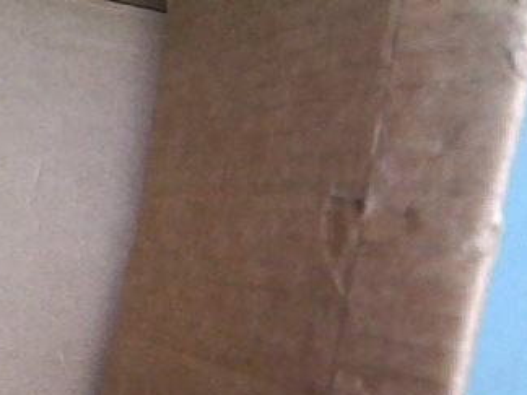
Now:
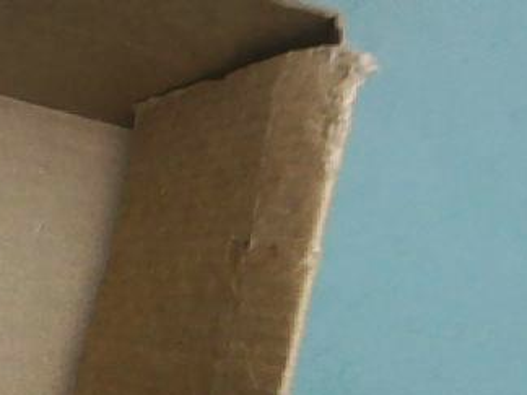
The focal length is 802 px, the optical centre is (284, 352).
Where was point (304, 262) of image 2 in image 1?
[475, 243]
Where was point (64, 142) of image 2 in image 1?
[64, 39]
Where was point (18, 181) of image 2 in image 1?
[4, 101]
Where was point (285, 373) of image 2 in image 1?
out of view
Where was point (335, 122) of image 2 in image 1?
out of view
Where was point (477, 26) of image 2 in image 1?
out of view
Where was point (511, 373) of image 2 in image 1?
out of view
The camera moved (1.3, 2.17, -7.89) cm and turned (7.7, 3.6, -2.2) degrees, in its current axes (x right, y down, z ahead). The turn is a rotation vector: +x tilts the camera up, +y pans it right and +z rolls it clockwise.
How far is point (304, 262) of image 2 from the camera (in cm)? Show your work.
In image 1: (475, 243)
Lens distortion: small
With the camera's turn undone = (475, 243) rotated by (-7.7, -3.6, 2.2) degrees = (423, 358)
Parallax in x = 423 - 304 = 119 px
Pixels from centre = 423 - 284 = 139 px
Depth = (focal length * move right - pixels from centre * move ahead) / parallax = (802 * 1.3 - 139 * (-7.89)) / 119 = (1042.6 - (-1096.71)) / 119 = 2139.31 / 119 = 18.0 cm
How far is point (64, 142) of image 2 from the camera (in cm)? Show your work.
In image 1: (64, 39)
Lens distortion: small
With the camera's turn undone = (64, 39) rotated by (-7.7, -3.6, 2.2) degrees = (29, 144)
Parallax in x = 29 - 64 = -35 px
Pixels from centre = 29 - 284 = -255 px
Depth = (focal length * move right - pixels from centre * move ahead) / parallax = (802 * 1.3 - (-255) * (-7.89)) / (-35) = (1042.6 - 2011.95) / (-35) = -969.35 / (-35) = 27.7 cm
